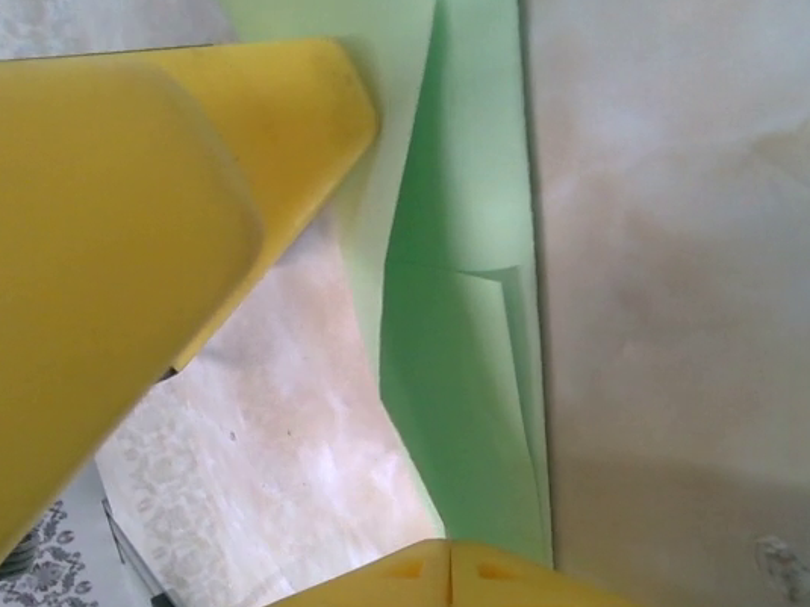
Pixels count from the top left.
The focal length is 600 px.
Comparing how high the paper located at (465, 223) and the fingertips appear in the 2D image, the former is higher.
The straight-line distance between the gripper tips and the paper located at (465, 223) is 2.1 inches.
